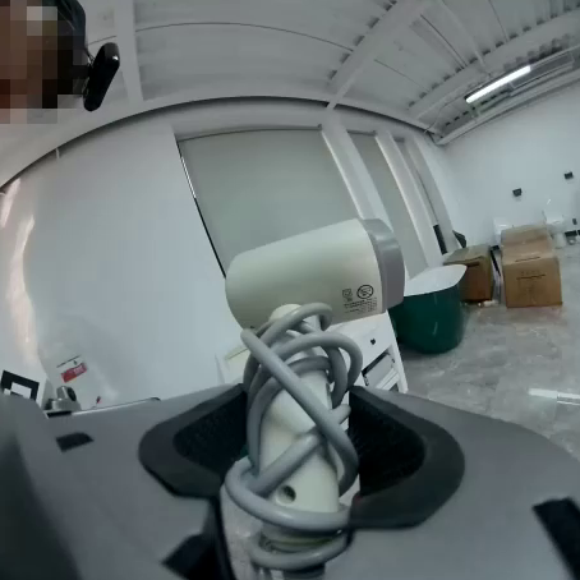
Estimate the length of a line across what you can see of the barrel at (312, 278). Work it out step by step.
True size ≈ 11.0 cm
Edge pixels: (228, 300), (402, 256)
Size in pixels = √((402 − 228)² + (300 − 256)²) = 179 px
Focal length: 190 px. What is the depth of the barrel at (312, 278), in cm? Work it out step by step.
Depth = focal length × true size / size in pixels = 190 × 11.0 / 179 = 11.7 cm
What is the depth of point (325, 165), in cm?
185.6
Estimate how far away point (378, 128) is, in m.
2.272
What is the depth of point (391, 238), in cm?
10.9
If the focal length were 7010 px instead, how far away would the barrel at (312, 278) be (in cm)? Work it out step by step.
Depth = focal length × true size / size in pixels = 7010 × 11.0 / 179 = 430.8 cm
